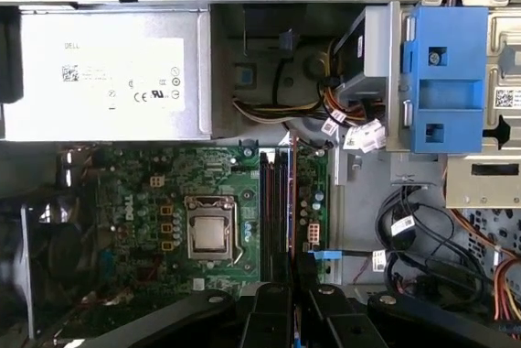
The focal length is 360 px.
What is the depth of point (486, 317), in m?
0.321
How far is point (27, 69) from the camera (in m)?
0.218
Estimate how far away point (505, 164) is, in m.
0.216
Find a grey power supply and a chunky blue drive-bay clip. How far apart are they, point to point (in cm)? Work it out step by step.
Grey power supply: pixel (99, 72), depth ≈ 21.7 cm
Chunky blue drive-bay clip: pixel (443, 78), depth ≈ 20.3 cm
Difference in the image plane ≈ 20.1 cm
Depth difference = 21.7 − 20.3 = 1.4 cm
Distance = √(difference in the image plane² + depth difference²) = √(20.1² + 1.4²) = 20.1 cm
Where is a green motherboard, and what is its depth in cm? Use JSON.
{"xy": [173, 182], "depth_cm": 36.7}
